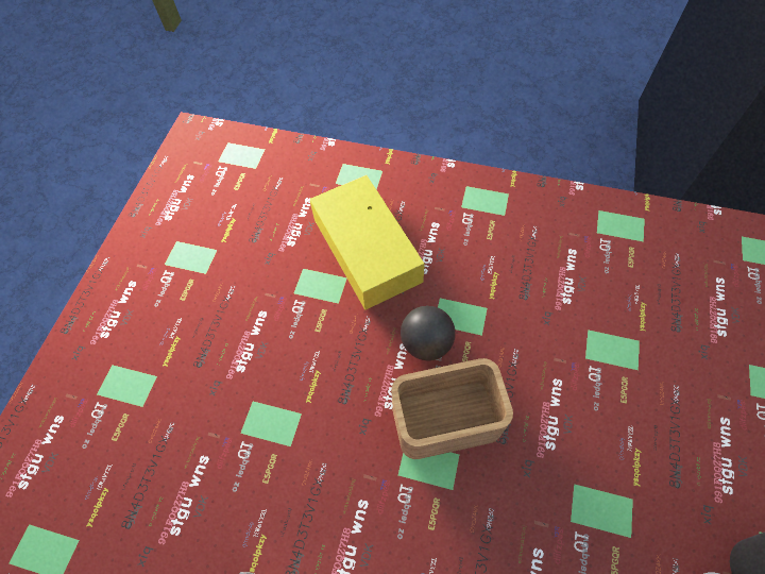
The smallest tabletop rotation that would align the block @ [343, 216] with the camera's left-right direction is 63°.
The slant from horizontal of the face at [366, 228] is 0°.
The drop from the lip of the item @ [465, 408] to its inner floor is 5.5cm.
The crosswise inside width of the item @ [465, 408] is 5.5cm.
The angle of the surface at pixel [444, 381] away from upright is 0°.
